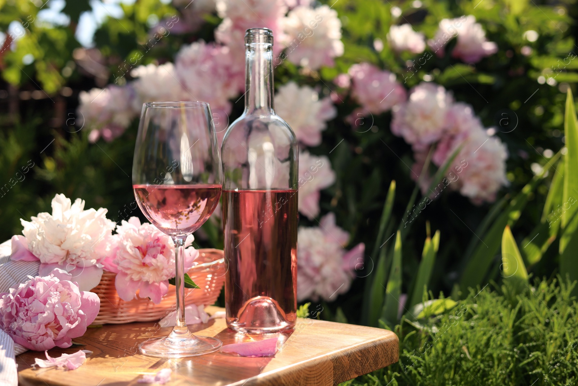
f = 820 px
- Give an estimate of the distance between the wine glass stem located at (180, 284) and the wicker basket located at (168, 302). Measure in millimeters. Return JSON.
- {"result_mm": 108}
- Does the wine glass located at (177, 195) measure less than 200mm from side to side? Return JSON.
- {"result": true}
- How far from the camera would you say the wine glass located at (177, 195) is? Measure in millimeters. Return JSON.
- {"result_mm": 744}
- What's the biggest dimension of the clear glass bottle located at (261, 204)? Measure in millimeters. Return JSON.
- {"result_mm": 305}
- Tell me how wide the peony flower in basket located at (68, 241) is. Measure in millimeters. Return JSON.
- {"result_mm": 87}
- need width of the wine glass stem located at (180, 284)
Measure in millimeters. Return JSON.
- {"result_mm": 6}
